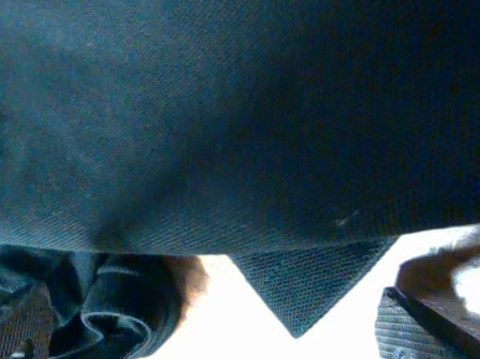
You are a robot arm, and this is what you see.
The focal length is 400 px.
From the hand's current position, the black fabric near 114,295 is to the left.
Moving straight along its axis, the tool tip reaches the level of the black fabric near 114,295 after 1.3 in.
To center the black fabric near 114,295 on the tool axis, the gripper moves 1.3 in left and 0.9 in down.
